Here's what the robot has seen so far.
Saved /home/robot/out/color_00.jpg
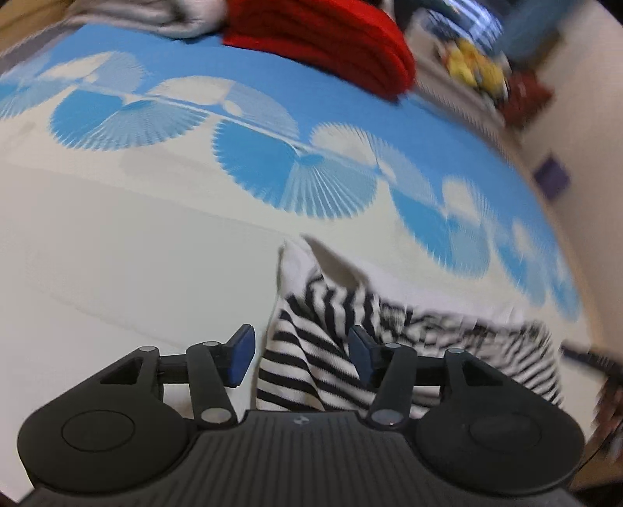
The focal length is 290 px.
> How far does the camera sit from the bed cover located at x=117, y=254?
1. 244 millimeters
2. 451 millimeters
1
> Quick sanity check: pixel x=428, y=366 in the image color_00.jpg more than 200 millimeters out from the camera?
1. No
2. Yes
1
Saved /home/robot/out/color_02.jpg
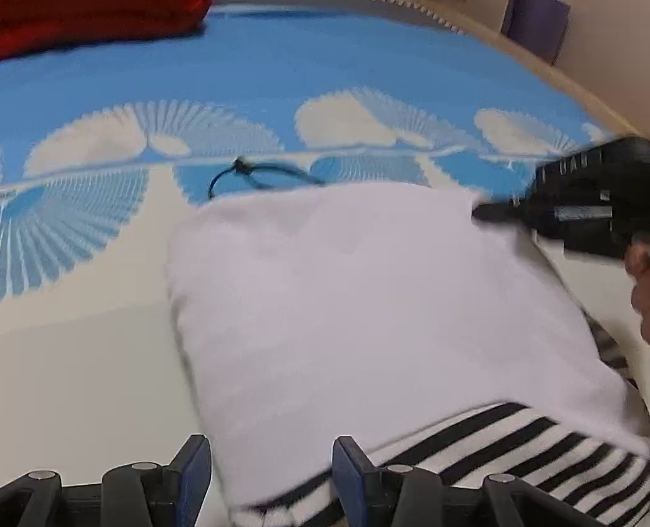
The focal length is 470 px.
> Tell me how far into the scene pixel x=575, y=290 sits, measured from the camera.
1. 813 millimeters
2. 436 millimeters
2
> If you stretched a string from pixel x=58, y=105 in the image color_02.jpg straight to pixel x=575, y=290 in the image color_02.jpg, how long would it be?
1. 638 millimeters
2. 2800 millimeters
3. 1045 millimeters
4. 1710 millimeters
1
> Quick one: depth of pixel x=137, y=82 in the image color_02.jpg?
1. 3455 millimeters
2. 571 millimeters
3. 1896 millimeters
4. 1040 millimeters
2
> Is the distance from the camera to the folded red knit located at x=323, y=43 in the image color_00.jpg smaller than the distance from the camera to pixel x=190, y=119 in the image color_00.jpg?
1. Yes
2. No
2
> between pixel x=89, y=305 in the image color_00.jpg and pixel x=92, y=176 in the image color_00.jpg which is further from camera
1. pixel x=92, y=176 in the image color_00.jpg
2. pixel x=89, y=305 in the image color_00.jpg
1
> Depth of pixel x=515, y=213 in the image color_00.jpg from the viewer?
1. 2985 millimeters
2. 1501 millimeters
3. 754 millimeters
3
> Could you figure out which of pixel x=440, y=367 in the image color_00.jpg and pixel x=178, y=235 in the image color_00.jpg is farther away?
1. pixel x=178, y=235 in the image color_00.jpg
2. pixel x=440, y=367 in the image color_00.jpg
1
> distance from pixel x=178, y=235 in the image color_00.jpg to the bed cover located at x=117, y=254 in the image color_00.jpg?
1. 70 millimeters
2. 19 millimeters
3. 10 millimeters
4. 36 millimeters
1
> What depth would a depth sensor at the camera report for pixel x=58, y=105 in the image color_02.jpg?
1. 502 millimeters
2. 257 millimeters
1
